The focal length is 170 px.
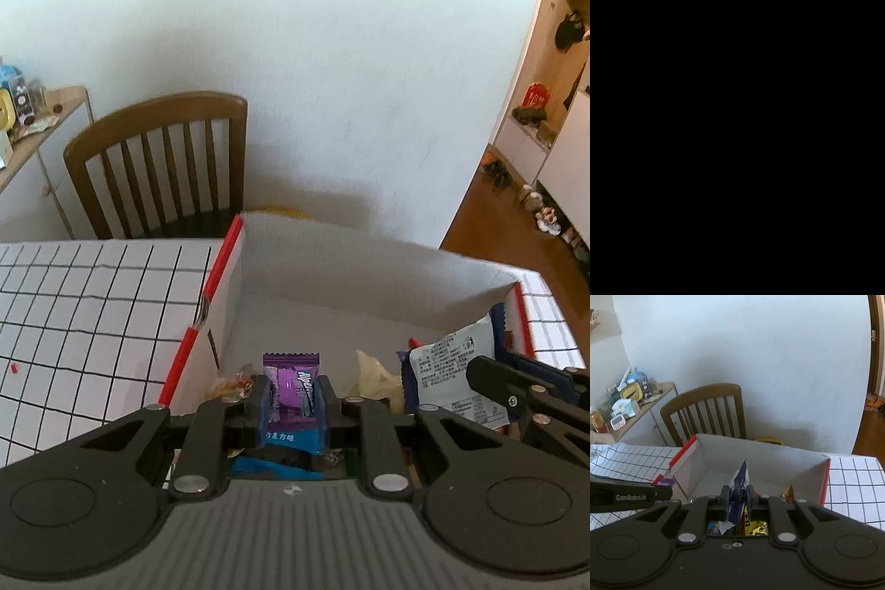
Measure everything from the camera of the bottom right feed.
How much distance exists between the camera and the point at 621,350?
0.88m

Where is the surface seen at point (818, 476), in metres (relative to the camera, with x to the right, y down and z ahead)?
(0.147, 0.061, 0.279)

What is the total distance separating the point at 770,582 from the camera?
0.113 feet

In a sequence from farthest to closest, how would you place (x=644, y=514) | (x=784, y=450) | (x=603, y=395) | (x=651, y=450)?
(x=603, y=395)
(x=651, y=450)
(x=784, y=450)
(x=644, y=514)

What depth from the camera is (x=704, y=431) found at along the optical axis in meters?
0.99

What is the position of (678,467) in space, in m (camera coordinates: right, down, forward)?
(-0.118, 0.049, 0.319)

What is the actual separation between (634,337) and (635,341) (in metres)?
0.04

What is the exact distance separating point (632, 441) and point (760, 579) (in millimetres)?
849

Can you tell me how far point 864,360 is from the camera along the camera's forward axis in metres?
0.69

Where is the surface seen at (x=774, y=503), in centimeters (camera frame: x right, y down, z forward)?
(2.0, 3.3, 8.6)

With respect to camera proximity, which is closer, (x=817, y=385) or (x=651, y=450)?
(x=651, y=450)

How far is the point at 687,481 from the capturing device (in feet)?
1.14

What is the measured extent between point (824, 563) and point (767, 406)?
1.06m

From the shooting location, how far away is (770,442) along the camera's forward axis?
3.847ft

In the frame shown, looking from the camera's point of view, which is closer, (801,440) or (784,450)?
(784,450)

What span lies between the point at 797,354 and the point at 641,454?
0.89 metres

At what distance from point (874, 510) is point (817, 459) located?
18.3 centimetres

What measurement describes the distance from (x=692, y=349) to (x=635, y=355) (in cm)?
46.8

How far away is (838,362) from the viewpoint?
0.75 meters

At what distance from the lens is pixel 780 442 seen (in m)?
1.16

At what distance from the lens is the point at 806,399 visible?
3.141ft

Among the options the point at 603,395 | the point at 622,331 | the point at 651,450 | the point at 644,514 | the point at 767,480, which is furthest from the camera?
the point at 622,331

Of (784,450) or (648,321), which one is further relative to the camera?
(648,321)
